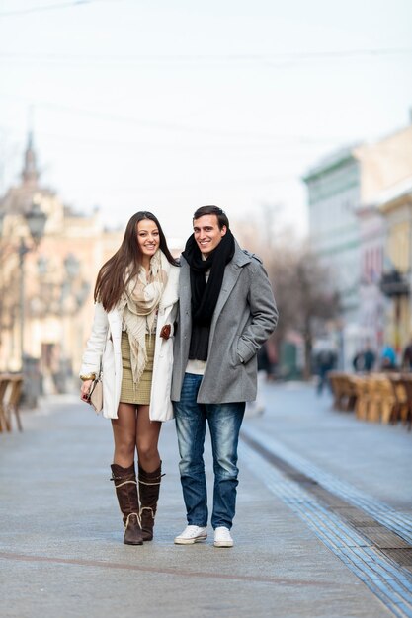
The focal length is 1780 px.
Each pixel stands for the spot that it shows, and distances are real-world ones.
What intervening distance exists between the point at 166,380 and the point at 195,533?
94 cm

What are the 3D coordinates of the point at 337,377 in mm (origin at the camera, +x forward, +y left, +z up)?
(40000, -2945, -1539)

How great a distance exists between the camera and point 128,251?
10.5 m

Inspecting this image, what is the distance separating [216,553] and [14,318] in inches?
2274

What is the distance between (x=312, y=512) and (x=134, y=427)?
283 centimetres

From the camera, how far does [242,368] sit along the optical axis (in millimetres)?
10289

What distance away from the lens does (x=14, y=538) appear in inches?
432

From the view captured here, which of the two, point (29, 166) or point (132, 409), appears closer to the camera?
point (132, 409)

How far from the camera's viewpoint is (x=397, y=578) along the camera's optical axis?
9.15m

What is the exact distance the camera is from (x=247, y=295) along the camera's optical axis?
10406mm

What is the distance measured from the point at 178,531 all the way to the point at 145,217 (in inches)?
86.3

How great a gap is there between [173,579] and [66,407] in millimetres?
33741

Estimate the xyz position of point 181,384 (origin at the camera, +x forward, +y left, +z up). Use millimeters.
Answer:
(10297, 143, -436)

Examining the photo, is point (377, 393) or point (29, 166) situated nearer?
point (377, 393)

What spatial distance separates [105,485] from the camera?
50.6 feet

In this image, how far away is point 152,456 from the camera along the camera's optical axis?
34.8 feet

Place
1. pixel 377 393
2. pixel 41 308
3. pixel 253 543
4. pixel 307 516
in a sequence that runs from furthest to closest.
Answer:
pixel 41 308 → pixel 377 393 → pixel 307 516 → pixel 253 543

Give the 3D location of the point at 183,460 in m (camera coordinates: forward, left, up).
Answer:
(10.50, 0.13, -0.89)

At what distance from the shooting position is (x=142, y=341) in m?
10.4

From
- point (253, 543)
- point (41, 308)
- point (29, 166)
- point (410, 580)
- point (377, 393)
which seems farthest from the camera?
point (41, 308)

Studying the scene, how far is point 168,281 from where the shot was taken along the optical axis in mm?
10438

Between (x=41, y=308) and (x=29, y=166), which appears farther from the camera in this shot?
(x=41, y=308)

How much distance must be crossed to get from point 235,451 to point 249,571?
4.07ft
